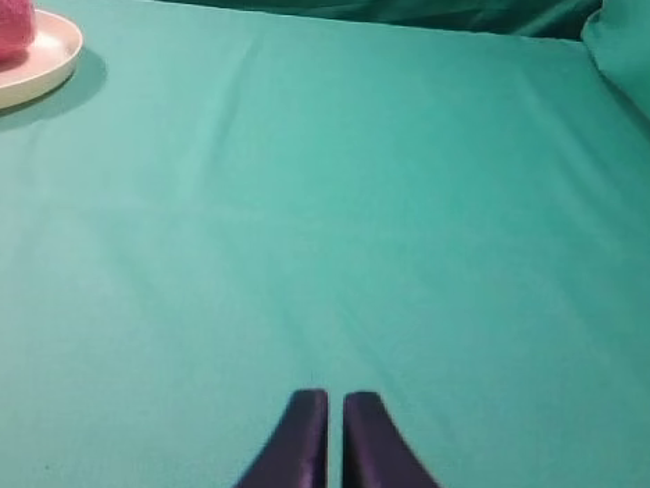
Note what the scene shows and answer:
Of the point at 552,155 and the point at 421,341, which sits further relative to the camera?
the point at 552,155

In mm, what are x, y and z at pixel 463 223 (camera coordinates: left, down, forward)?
(-81, -12, 401)

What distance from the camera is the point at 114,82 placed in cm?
52.9

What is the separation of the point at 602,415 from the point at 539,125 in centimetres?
27.4

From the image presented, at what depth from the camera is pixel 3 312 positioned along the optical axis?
0.320 meters

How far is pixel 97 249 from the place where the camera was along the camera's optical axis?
36.1 centimetres

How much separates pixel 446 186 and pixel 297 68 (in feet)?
0.668

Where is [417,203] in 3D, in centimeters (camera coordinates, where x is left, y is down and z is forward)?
(-5.6, -2.4, 41.5)

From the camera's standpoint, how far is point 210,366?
30.0 cm

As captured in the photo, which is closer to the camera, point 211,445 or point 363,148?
point 211,445

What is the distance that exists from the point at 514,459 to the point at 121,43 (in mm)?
481

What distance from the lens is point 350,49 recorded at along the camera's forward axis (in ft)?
2.013

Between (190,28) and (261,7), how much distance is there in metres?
0.107

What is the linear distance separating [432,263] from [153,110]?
0.804 ft

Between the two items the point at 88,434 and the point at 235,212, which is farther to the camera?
the point at 235,212

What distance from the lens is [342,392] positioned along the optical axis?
11.47 inches

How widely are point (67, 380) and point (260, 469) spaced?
22.5cm

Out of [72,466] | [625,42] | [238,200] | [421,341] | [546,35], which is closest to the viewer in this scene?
[72,466]

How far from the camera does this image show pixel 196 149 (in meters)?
0.454

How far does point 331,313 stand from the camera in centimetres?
33.1

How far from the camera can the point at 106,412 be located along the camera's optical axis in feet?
0.908

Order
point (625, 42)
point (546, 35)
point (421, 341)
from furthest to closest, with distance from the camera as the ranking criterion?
point (546, 35) > point (625, 42) > point (421, 341)

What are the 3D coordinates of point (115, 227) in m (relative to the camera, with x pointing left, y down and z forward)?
(0.115, -0.009, 0.378)
